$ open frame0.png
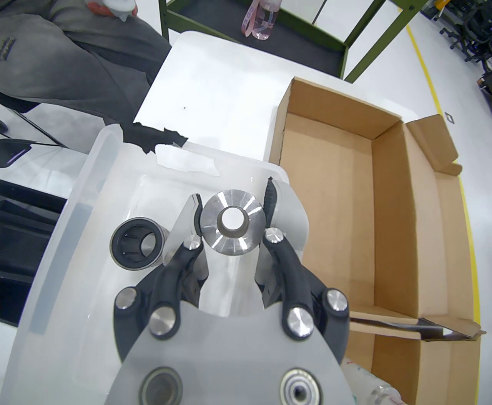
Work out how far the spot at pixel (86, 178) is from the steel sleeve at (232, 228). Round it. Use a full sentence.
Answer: Going straight from the spot at pixel (86, 178) to the steel sleeve at (232, 228) covers 15 centimeters.
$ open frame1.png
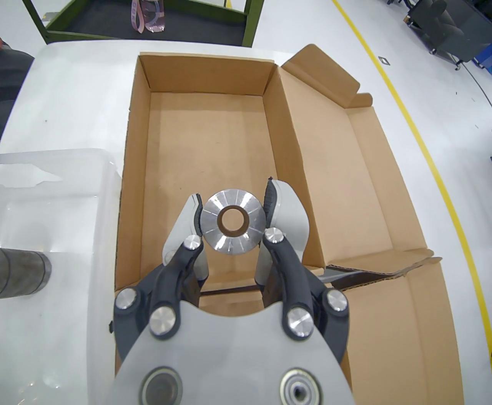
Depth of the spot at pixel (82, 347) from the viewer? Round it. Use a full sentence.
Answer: The distance between the lens and the spot at pixel (82, 347) is 19 centimeters.
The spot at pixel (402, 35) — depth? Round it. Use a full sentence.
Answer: Relative to the camera, the spot at pixel (402, 35) sits at a depth of 205 centimeters.
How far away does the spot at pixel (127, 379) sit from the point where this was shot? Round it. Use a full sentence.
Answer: The estimated depth of the spot at pixel (127, 379) from the camera is 4 centimeters.
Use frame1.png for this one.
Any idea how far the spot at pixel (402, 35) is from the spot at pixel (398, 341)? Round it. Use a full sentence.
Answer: The Euclidean distance from the spot at pixel (402, 35) to the spot at pixel (398, 341) measures 341 centimeters.
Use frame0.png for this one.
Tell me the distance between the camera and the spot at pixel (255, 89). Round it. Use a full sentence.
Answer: The range from the camera to the spot at pixel (255, 89) is 35 centimeters.
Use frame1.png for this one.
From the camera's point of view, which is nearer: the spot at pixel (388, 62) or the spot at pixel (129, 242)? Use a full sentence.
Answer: Out of the spot at pixel (388, 62) and the spot at pixel (129, 242), closest to the camera is the spot at pixel (129, 242).
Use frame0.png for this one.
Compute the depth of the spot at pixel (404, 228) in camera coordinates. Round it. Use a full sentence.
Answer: By my estimate, the spot at pixel (404, 228) is 26 centimeters from the camera.
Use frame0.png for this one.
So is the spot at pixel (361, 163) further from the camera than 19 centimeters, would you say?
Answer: Yes.
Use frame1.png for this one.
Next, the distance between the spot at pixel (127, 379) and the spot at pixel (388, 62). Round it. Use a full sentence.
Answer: A straight line from the spot at pixel (127, 379) to the spot at pixel (388, 62) would be 261 centimeters long.
